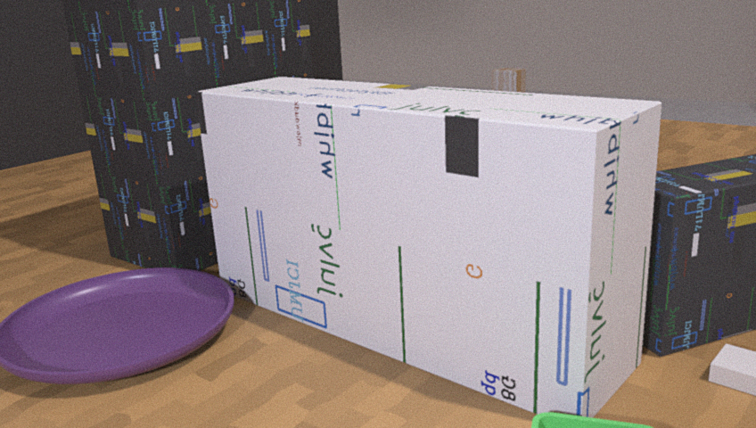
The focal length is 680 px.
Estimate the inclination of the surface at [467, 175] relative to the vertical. ~0 deg
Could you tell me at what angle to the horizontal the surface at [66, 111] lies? ~90 deg
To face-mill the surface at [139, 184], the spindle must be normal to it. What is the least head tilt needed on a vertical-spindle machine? ~90 deg
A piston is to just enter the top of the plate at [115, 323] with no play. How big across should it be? ~13 cm
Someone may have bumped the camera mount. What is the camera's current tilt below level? ~18 deg
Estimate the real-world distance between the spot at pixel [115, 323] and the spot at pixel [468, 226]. ~24 cm
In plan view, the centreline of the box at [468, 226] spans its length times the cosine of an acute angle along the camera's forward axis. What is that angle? ~49 deg
